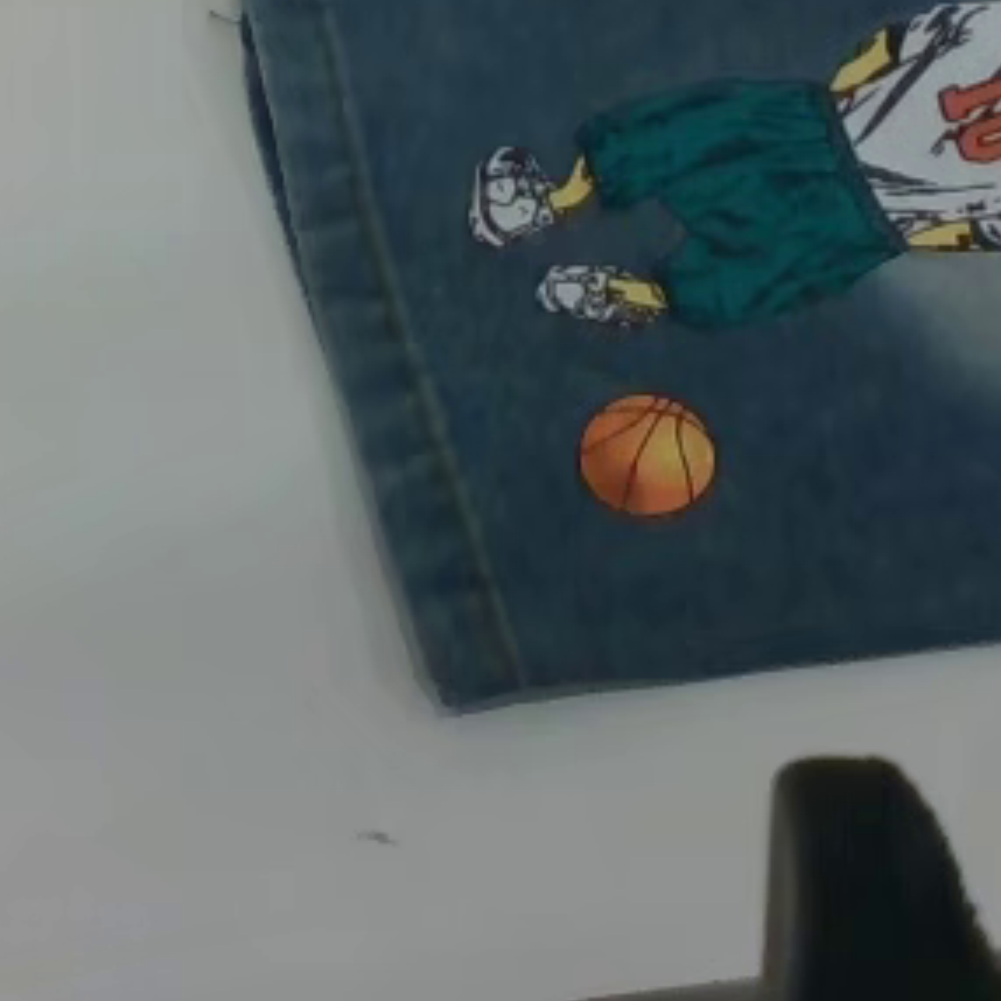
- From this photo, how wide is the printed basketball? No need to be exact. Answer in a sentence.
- Measured across, the printed basketball comes to 0.03 metres.
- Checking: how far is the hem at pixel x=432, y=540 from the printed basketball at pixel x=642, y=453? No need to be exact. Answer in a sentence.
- distance from the hem at pixel x=432, y=540 to the printed basketball at pixel x=642, y=453 is roughly 0.05 metres
